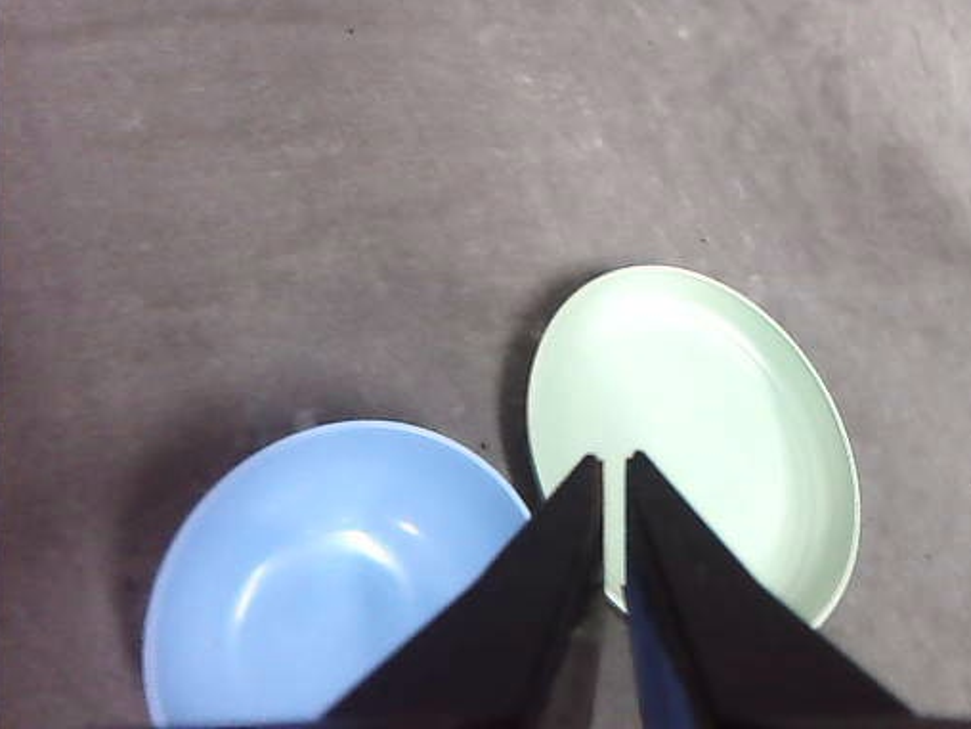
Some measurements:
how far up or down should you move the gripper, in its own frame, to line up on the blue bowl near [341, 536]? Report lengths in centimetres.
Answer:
down: 14.4
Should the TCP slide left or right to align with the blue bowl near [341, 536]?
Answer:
left
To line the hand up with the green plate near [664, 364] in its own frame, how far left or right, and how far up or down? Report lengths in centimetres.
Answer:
right: 2.5; down: 14.2
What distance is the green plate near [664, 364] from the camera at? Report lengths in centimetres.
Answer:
47.1
